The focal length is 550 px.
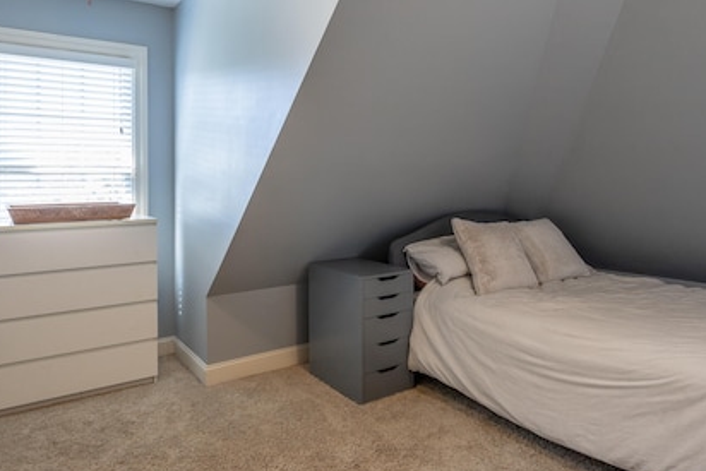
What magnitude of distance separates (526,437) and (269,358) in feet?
5.22

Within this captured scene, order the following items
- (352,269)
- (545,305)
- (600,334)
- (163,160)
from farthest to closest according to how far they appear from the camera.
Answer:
(163,160) → (352,269) → (545,305) → (600,334)

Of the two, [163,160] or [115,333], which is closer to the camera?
[115,333]

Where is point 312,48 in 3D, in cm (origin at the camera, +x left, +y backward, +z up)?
(16, -217, 75)

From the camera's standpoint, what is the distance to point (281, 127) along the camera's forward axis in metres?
2.41

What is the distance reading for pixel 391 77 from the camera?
8.02ft

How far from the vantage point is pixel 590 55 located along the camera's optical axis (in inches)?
104

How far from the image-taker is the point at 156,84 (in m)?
3.62

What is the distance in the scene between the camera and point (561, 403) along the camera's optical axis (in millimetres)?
2202

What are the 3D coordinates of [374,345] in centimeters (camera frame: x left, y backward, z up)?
(-12, -290, -56)

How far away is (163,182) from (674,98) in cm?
305

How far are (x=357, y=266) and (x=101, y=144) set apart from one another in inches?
69.0

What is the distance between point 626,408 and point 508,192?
6.65 ft

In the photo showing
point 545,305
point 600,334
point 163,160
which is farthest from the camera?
point 163,160

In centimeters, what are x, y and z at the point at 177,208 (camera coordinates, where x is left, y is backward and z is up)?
(112, -364, 19)

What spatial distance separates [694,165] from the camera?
2758 millimetres

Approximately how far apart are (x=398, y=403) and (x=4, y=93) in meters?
2.75

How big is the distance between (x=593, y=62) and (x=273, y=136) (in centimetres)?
166

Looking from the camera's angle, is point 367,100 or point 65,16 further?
point 65,16

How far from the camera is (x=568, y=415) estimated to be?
217cm

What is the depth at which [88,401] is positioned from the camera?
3.05 meters

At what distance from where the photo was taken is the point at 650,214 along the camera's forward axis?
321 centimetres

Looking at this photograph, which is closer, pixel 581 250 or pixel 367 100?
pixel 367 100
